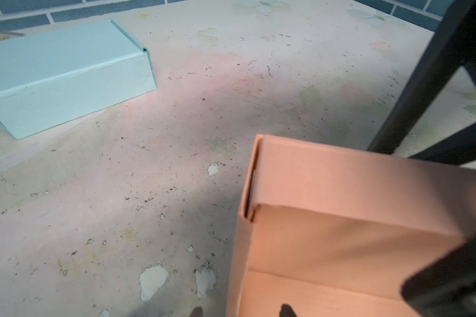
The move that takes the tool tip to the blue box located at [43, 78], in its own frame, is 180 mm to the left, 81 mm up and 169 mm forward.
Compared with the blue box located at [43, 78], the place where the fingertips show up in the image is lower.
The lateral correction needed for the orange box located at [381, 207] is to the right.
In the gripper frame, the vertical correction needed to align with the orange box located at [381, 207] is 52 mm up.
